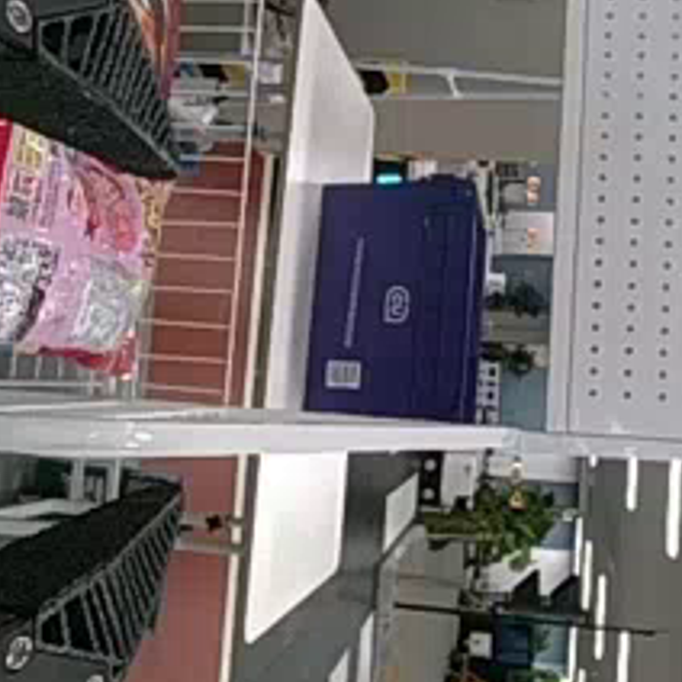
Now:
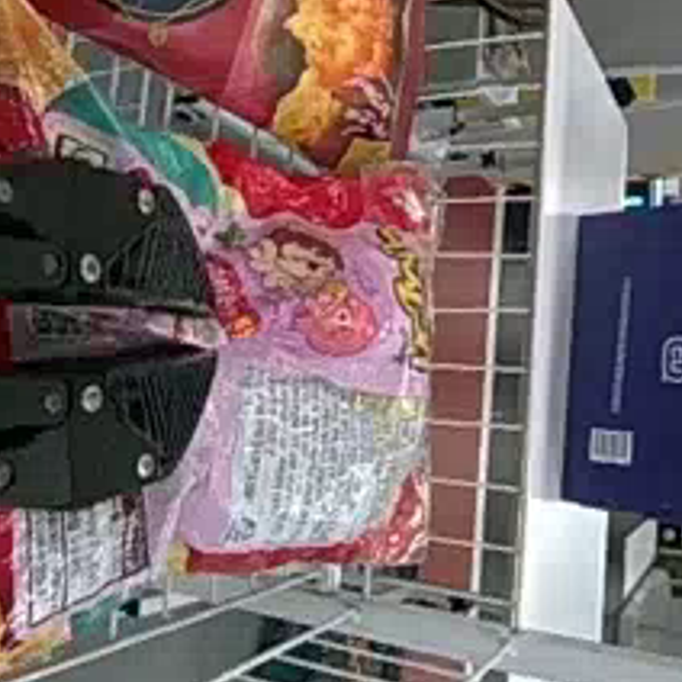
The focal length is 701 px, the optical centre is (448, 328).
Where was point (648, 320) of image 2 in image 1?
[375, 273]
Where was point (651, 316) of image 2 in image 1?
[377, 271]
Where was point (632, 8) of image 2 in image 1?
[386, 7]
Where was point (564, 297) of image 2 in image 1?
[308, 252]
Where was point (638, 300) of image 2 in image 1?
[368, 257]
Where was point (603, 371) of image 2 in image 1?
[339, 314]
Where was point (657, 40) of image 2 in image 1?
[407, 39]
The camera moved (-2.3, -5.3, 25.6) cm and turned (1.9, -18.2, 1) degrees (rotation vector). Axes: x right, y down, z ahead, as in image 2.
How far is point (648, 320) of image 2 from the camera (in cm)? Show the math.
Same point in image 1: (375, 273)
Lens distortion: small
Corrected for the turn = (375, 273) rotated by (-1.9, 18.2, -1) degrees = (599, 295)
Disparity in x = 599 - 648 = -49 px
Pixels from centre = 599 - 448 = 151 px
Depth = (focal length · move right - pixels from centre · move ahead) / disparity = (701 · (-2.3) - 151 · 25.6) / (-49) = (-1612.3 - 3865.6) / (-49) = -5477.9 / (-49) = 111.8 cm
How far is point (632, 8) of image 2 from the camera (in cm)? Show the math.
Same point in image 1: (386, 7)
Lens distortion: small
Corrected for the turn = (386, 7) rotated by (-1.9, 18.2, -1) degrees = (605, 27)
Disparity in x = 605 - 632 = -27 px
Pixels from centre = 605 - 448 = 157 px
Depth = (focal length · move right - pixels from centre · move ahead) / disparity = (701 · (-2.3) - 157 · 25.6) / (-27) = (-1612.3 - 4019.2) / (-27) = -5631.5 / (-27) = 208.6 cm
